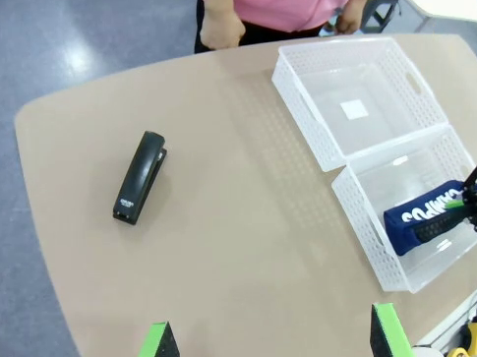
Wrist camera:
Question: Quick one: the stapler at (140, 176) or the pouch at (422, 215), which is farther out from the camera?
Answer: The pouch.

